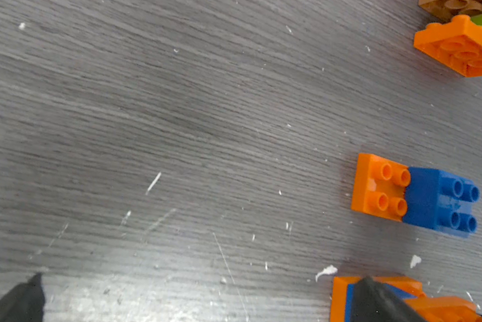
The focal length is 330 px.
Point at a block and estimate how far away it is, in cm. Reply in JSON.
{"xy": [457, 43], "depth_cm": 21.6}
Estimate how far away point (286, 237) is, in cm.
17.6
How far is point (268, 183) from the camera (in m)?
0.17
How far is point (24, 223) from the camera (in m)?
0.13
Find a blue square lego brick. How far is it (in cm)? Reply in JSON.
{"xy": [440, 194], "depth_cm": 18.5}
